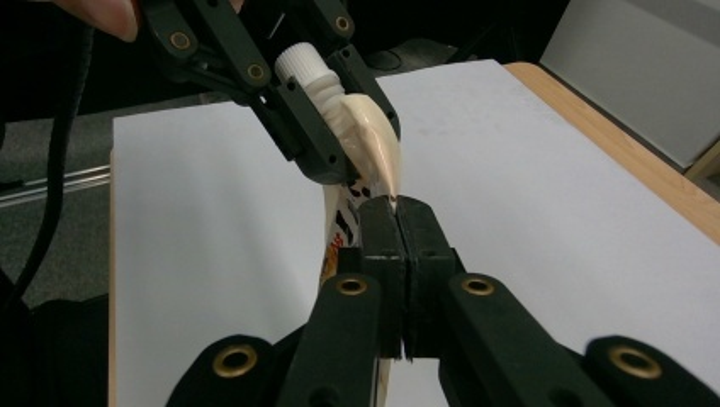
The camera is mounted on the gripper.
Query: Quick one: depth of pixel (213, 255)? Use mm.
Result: I'd estimate 300 mm.
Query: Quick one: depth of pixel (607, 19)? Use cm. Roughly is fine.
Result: 129 cm from the camera.
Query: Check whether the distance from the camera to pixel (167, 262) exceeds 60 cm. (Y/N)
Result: N.
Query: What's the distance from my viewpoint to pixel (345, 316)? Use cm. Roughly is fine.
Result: Its depth is about 6 cm.
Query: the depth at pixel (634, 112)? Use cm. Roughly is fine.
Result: Roughly 132 cm.
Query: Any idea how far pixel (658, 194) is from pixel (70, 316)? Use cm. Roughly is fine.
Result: roughly 63 cm
